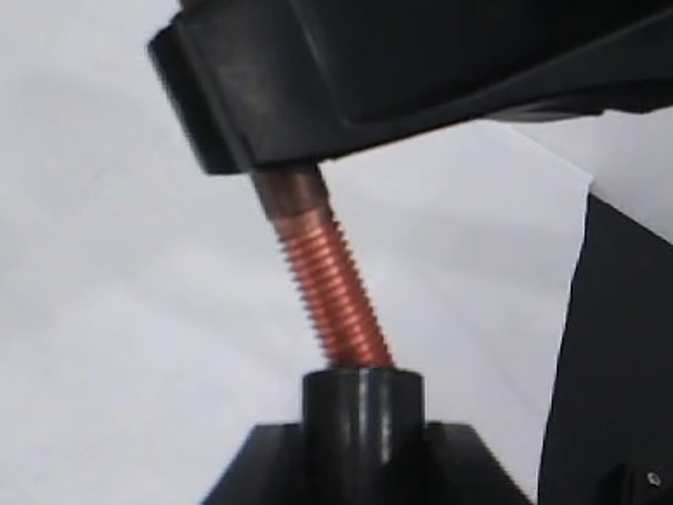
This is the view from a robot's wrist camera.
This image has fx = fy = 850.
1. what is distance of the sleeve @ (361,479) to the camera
Its depth is about 10.7 centimetres.
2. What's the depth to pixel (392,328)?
Somewhere near 49.2 centimetres.
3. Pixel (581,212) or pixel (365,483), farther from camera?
The farther one is pixel (581,212).
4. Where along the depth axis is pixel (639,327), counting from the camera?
60.1 centimetres.
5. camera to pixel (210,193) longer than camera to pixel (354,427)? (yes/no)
yes
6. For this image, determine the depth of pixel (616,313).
It's 60.1 centimetres away.
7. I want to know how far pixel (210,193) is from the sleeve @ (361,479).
It's about 40.9 centimetres.
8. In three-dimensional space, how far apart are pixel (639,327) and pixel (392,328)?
Roughly 21.2 centimetres in a straight line.
